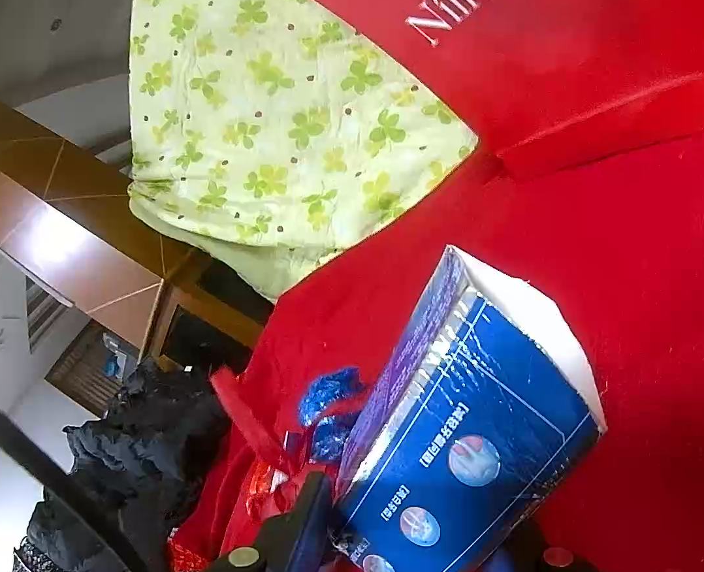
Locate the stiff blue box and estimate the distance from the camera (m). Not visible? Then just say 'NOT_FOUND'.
461,456, 0.073 metres
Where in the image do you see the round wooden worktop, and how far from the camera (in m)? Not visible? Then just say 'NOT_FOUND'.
NOT_FOUND
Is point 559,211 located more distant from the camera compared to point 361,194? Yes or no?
no
